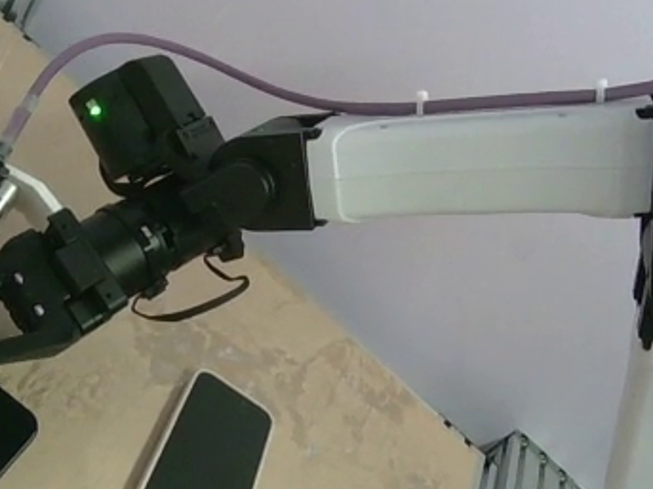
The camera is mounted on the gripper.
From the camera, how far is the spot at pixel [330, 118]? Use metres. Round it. 0.45
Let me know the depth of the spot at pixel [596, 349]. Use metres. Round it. 0.78
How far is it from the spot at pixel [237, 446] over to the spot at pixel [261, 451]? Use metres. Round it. 0.02
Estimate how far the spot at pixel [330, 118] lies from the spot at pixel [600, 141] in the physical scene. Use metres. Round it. 0.15
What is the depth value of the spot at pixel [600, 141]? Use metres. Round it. 0.38
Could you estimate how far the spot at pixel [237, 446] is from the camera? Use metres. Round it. 0.52
